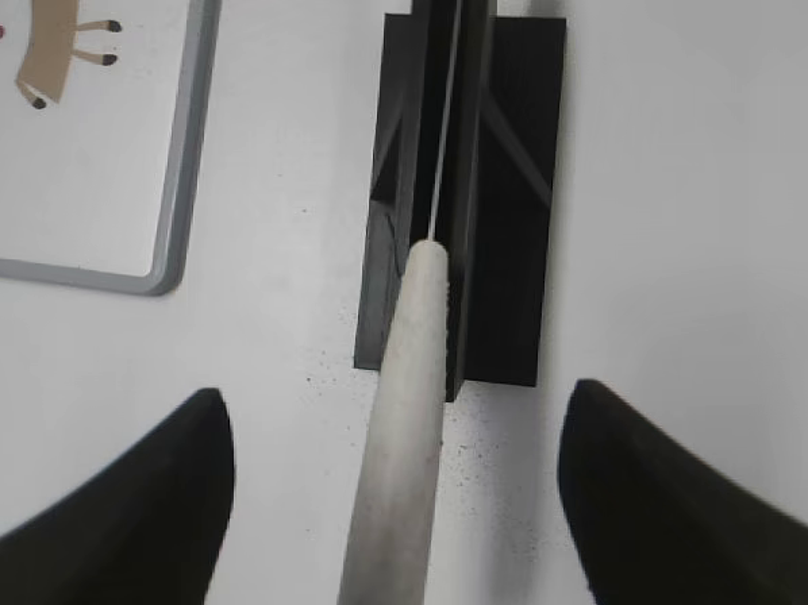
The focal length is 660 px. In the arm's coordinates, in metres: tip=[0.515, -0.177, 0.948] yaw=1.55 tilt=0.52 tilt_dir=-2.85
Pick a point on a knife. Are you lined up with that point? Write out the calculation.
Knife: pixel (400, 447)
Where the gripper would land: (414, 424)
Error right in the picture ≈ -0.003 m
Error up in the picture ≈ -0.005 m
Picture right, in the arm's axes = (cos(yaw), sin(yaw)) = (cos(1.55), sin(1.55)) = (0.021, 1.000)
Picture up, in the arm's axes = (-sin(yaw), cos(yaw)) = (-1.000, 0.021)
Move = error right · picture right + error up · picture up = -0.003 · (0.021, 1.000) + (-0.005) · (-1.000, 0.021) = (0.005, -0.003) m
New position = tip + move = (0.515, -0.177) + (0.005, -0.003) = (0.520, -0.180) m
Distance to move = √(0.005² + (-0.003)²) = 0.006 m
Lined up (within 0.02 m)? 0.006 < 0.02, so yes
